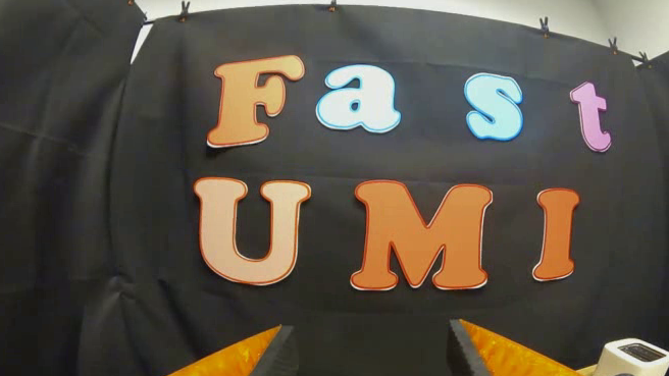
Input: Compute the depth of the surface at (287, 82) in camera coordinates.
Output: ~91.4 centimetres
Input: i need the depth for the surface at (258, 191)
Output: ~82.0 centimetres
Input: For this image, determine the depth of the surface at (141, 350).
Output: ~71.1 centimetres
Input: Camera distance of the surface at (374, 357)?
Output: ~75.6 centimetres
